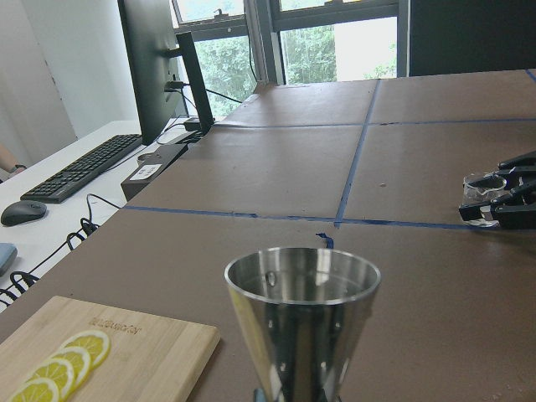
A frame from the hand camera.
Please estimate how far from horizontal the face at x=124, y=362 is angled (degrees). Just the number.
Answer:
0
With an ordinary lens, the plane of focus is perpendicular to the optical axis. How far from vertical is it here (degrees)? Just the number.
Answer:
30
